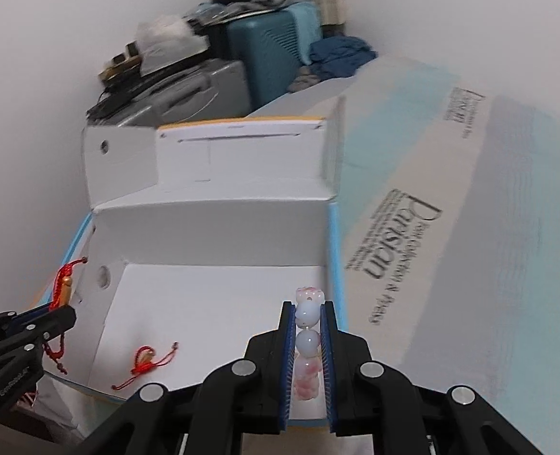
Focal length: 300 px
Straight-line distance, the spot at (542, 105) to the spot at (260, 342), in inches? 46.1in.
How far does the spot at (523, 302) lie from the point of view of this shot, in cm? 31.8cm.
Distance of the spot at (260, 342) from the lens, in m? 0.092m.
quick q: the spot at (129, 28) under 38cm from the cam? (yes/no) No.
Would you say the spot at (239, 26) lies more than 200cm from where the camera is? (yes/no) No.
